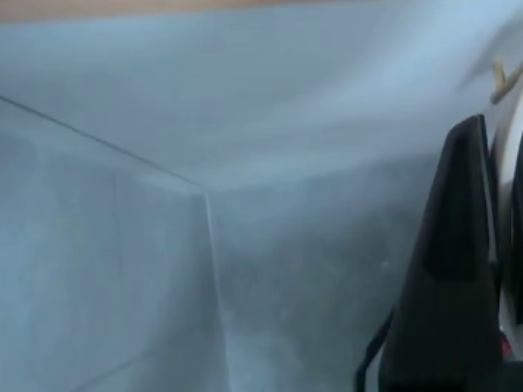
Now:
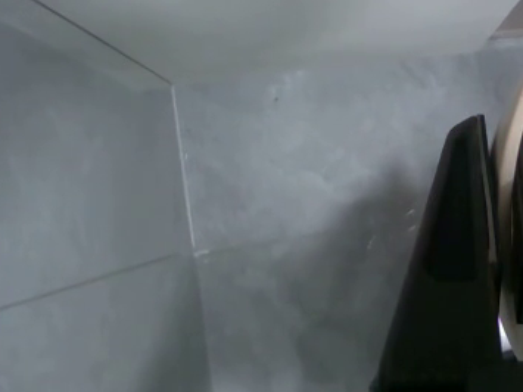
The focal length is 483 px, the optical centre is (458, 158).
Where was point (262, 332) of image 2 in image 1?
[275, 378]
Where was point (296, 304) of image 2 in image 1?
[302, 354]
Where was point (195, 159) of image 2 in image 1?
[222, 242]
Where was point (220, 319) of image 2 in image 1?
[241, 368]
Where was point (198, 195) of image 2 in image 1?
[224, 270]
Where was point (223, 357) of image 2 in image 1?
out of view
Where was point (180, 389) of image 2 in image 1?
out of view
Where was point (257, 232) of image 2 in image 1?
[270, 297]
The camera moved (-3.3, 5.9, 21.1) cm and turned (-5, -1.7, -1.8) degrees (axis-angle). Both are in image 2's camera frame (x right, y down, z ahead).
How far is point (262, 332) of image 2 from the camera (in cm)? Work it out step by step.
Match in image 1: (275, 378)
Lens distortion: small
Corrected for the turn = (275, 378) rotated by (5, 1.7, 1.8) degrees = (291, 322)
Parallax in x = 291 - 262 = 29 px
Pixels from centre = 291 - 458 = -167 px
Depth = (focal length × move right - pixels from centre × move ahead) / parallax = (483 × (-3.3) - (-167) × 21.1) / 29 = (-1593.9 - (-3523.7)) / 29 = 1929.8 / 29 = 66.5 cm
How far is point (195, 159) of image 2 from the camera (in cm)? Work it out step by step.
Match in image 1: (222, 242)
Lens distortion: small
Corrected for the turn = (222, 242) rotated by (5, 1.7, 1.8) degrees = (240, 191)
Parallax in x = 240 - 195 = 45 px
Pixels from centre = 240 - 458 = -218 px
Depth = (focal length × move right - pixels from centre × move ahead) / parallax = (483 × (-3.3) - (-218) × 21.1) / 45 = (-1593.9 - (-4599.8)) / 45 = 3005.9 / 45 = 66.8 cm
